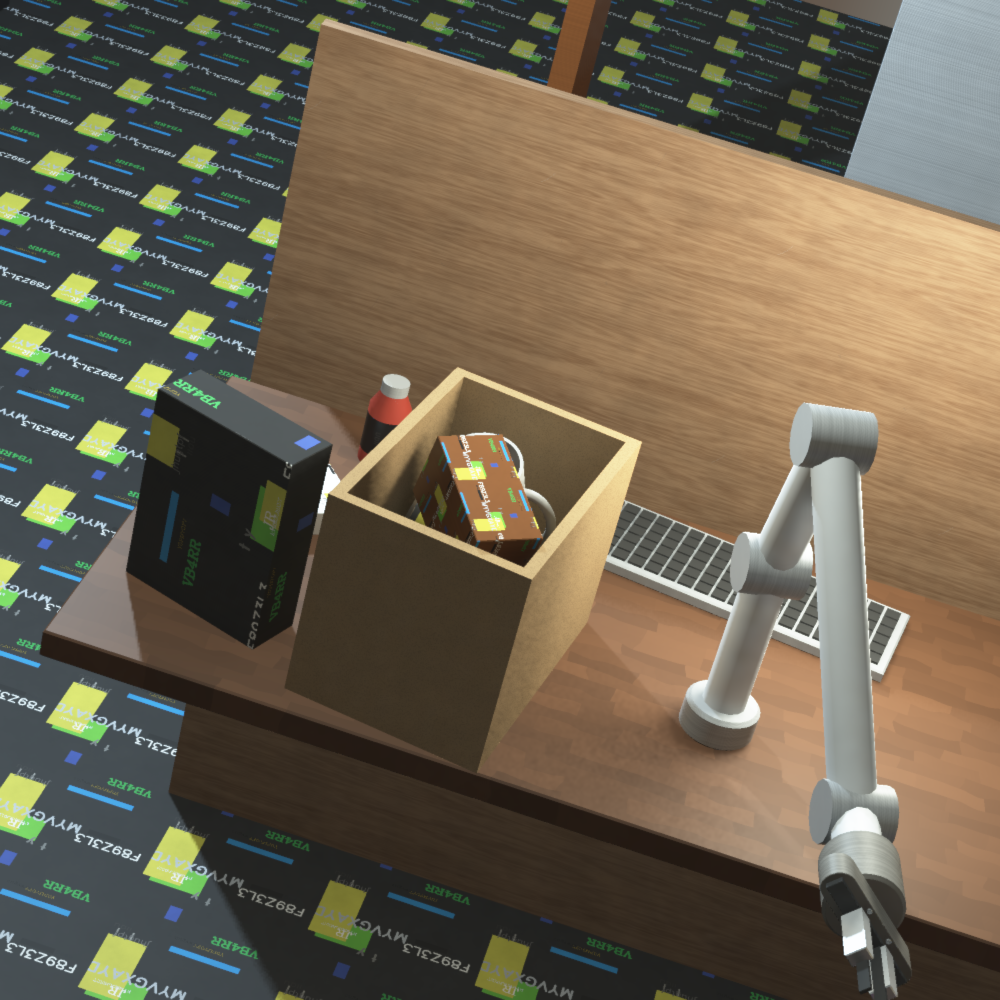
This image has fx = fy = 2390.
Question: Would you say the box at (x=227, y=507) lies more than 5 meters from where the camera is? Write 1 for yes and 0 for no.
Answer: 0

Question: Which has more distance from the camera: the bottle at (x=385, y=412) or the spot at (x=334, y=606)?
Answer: The bottle at (x=385, y=412).

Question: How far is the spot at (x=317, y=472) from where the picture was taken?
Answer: 2.21 meters.

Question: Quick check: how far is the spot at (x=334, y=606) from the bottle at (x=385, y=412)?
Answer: 0.43 meters.

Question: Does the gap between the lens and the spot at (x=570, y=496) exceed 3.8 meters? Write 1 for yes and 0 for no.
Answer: 0

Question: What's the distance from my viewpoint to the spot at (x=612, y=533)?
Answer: 2.38 meters.

